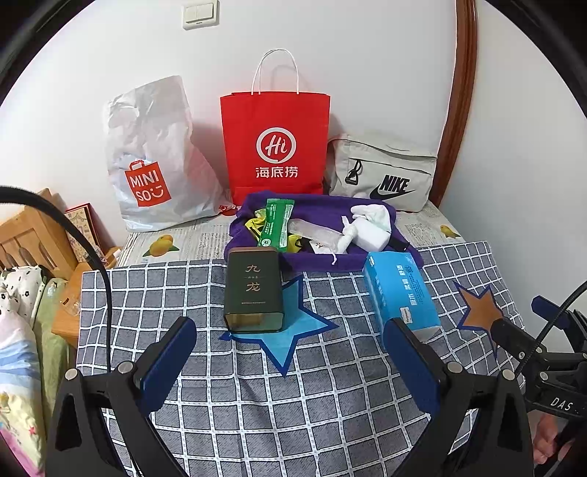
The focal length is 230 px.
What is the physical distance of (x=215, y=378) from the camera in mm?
259

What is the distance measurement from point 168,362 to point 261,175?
1.577 ft

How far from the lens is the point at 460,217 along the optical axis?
0.649 metres

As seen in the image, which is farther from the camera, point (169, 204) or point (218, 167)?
point (218, 167)

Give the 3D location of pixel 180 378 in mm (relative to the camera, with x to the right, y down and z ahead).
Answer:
(-151, 170, 252)

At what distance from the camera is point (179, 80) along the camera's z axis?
11.44 inches

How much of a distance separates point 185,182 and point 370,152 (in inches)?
17.05

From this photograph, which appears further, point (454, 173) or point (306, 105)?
point (454, 173)

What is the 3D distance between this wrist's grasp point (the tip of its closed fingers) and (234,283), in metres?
0.190

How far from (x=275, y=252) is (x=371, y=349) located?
212 mm

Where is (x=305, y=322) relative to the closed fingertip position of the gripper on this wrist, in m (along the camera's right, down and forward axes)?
(0.025, 0.070, 0.206)

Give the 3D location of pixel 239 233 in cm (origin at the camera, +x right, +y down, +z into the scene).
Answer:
(-9.0, -3.8, 39.7)

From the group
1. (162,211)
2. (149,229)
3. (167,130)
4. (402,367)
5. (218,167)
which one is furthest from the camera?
(218,167)

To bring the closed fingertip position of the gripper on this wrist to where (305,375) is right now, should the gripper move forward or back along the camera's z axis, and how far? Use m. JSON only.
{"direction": "forward", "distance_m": 0.142}

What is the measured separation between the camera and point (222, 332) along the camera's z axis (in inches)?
12.34

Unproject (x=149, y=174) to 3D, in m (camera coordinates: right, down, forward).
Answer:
(-0.268, -0.154, 0.349)

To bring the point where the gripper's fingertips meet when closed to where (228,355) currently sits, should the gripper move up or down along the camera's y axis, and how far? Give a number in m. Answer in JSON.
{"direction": "down", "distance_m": 0.108}

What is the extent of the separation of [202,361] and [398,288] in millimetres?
309

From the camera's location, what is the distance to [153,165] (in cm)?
34.2

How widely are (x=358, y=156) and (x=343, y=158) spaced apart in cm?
4.0

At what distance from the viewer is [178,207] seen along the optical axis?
1.413ft

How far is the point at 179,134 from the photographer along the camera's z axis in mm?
338

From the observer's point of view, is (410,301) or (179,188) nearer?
(410,301)

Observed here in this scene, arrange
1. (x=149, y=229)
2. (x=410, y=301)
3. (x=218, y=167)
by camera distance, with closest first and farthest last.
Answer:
(x=410, y=301) < (x=149, y=229) < (x=218, y=167)

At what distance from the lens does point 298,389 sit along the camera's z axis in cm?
25.9

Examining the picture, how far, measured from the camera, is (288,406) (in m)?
0.243

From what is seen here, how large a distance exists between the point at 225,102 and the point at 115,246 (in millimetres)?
682
